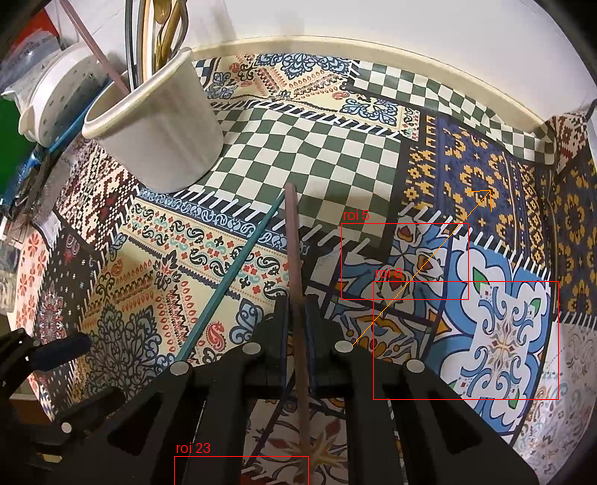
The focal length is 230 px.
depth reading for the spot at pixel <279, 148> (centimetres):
16.4
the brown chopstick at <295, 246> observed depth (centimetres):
13.5
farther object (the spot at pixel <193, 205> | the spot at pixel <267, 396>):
spot at pixel <193, 205>
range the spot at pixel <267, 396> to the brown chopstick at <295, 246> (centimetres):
8.7
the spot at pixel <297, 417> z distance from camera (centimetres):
10.4
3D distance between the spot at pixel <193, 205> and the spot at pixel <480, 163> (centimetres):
24.4
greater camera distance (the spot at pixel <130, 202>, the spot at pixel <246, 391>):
spot at pixel <130, 202>
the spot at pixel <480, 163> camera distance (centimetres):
14.3
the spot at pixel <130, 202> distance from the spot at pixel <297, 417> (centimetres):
21.7
